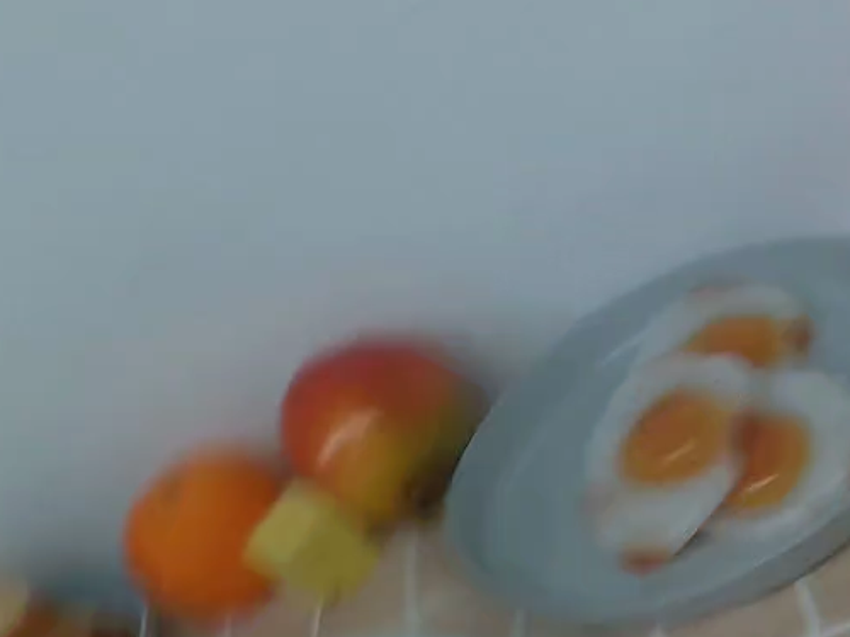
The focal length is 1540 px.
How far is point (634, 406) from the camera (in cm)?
55.7
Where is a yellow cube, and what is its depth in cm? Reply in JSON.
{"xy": [311, 547], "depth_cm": 60.5}
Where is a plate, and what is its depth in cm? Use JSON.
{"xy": [531, 556], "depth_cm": 53.9}
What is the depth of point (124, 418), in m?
0.721
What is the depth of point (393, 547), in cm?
59.5
